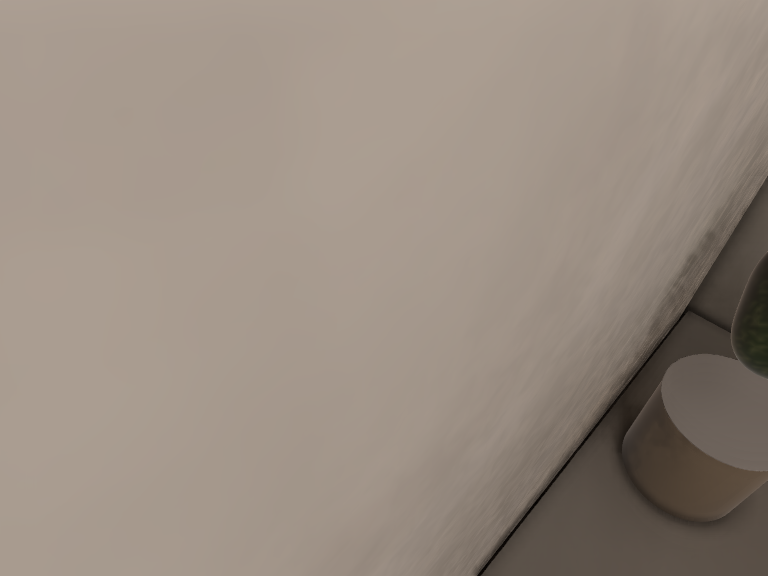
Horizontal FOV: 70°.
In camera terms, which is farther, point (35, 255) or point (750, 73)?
point (750, 73)

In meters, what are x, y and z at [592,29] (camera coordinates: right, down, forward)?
(0.085, -0.105, 0.224)

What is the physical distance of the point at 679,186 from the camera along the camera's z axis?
54.6cm

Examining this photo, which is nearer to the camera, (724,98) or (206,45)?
(206,45)

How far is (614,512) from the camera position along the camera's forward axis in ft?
4.008

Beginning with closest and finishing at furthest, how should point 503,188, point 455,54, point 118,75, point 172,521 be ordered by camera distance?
1. point 118,75
2. point 455,54
3. point 172,521
4. point 503,188

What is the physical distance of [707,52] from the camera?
1.204 ft

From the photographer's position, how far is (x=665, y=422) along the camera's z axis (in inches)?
43.84

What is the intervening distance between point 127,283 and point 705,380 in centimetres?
127.6

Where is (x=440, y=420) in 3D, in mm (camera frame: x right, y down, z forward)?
(37, 86, 359)

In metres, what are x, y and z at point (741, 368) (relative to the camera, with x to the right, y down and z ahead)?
(0.760, 0.171, 1.173)

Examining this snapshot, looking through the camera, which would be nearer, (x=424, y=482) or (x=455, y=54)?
(x=455, y=54)

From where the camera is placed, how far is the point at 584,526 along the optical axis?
1.201 metres

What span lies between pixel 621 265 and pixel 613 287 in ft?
0.125

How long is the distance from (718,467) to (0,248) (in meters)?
1.232

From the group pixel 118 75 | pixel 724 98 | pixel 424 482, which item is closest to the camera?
pixel 118 75

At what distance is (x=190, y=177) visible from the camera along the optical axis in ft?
0.392

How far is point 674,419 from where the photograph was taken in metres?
1.089

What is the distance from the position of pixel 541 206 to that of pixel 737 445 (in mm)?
1024

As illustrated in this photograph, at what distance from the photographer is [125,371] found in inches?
5.32

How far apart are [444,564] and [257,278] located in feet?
2.266

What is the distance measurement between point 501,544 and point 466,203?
119.7 centimetres

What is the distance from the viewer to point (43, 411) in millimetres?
123
